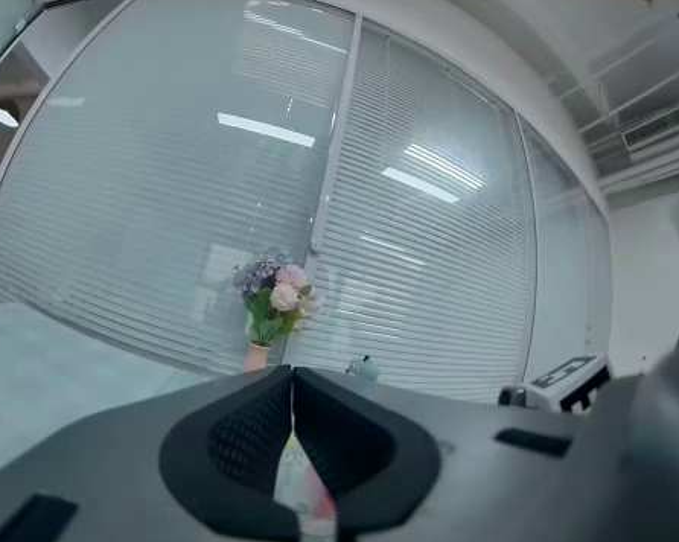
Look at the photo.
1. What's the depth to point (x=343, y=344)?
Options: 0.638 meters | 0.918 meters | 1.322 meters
0.638 meters
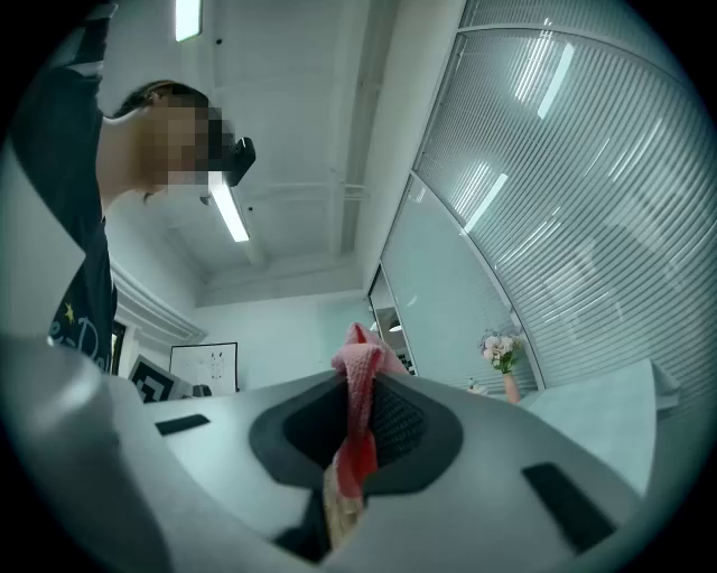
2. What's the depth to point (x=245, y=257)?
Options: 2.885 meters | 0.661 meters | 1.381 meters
2.885 meters
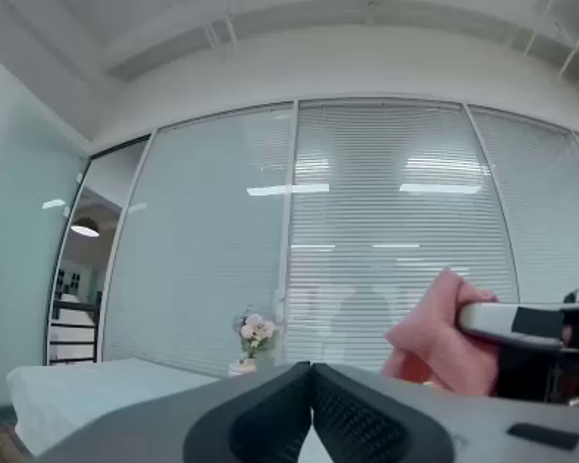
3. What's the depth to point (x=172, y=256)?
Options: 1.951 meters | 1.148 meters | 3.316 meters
1.148 meters
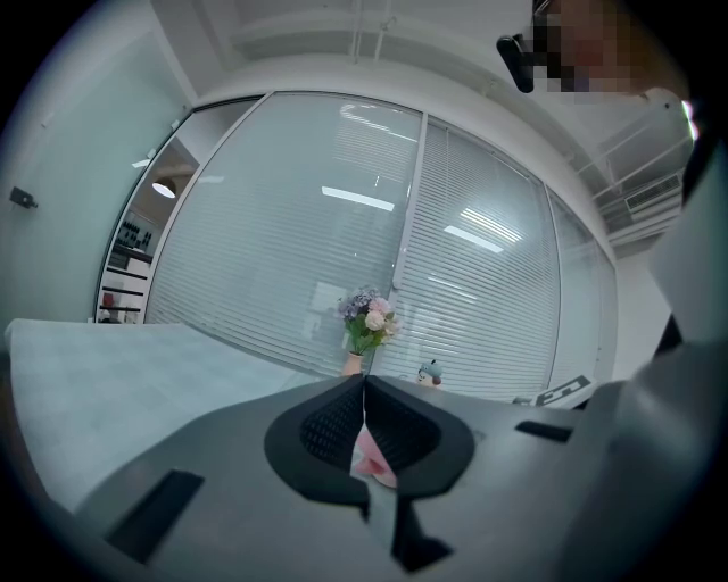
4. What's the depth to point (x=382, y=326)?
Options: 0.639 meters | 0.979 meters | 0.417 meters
0.417 meters
